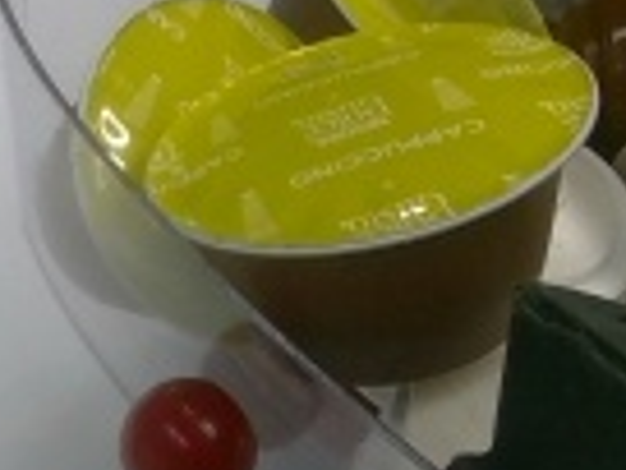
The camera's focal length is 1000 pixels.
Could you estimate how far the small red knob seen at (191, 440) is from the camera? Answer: Close to 106 mm.
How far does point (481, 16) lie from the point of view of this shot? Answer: It's 180 mm away.
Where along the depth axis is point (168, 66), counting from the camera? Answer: Approximately 148 mm.
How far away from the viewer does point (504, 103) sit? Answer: Approximately 132 mm.
